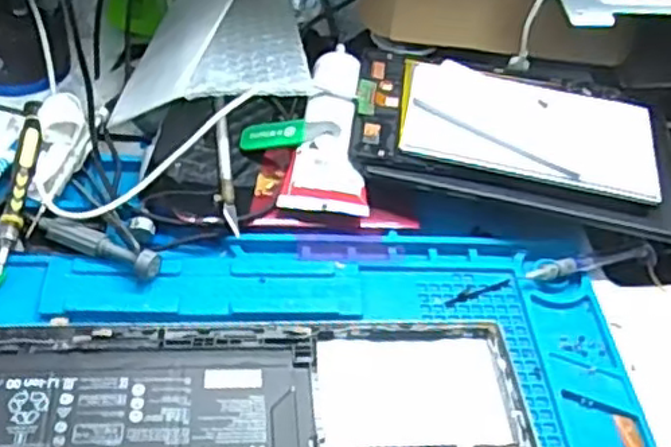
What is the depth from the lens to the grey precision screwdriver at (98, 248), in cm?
46.8
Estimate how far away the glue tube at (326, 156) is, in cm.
54.0
